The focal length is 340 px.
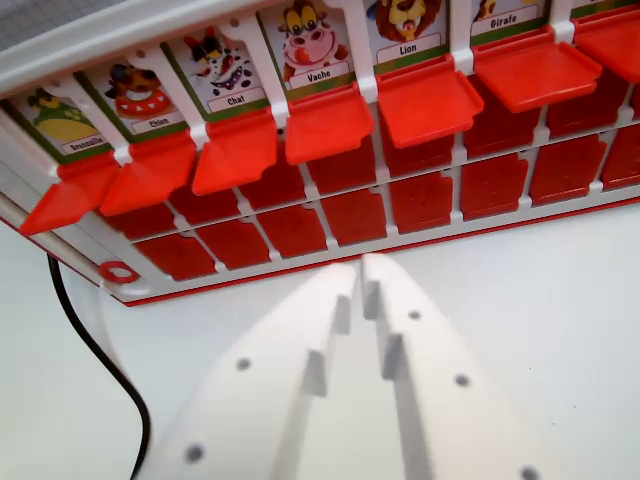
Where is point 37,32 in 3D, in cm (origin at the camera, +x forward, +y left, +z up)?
(10.0, 8.3, 5.7)

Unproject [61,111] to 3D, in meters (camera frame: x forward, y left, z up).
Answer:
(0.123, 0.092, 0.041)

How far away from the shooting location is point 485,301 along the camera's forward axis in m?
0.185

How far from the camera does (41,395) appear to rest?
0.221m

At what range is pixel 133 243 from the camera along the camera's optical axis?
167 mm

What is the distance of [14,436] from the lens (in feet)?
0.734

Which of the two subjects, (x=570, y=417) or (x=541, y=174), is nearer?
(x=541, y=174)

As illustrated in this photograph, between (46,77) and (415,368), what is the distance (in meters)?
0.132

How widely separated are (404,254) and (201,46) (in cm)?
13.9

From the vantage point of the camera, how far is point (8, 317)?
8.83 inches

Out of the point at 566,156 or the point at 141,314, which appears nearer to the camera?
the point at 566,156

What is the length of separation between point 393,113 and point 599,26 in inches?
2.74

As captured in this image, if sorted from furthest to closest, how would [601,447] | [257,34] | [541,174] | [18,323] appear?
[18,323] > [601,447] > [541,174] > [257,34]

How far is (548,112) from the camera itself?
0.130 meters

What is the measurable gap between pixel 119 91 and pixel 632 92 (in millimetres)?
185

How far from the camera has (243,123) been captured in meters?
0.123

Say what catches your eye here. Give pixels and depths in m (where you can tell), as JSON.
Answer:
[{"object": "small red ring", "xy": [117, 270]}, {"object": "white game board", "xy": [450, 226], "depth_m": 0.174}, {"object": "black cable", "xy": [94, 350]}]

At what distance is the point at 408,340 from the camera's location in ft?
0.221
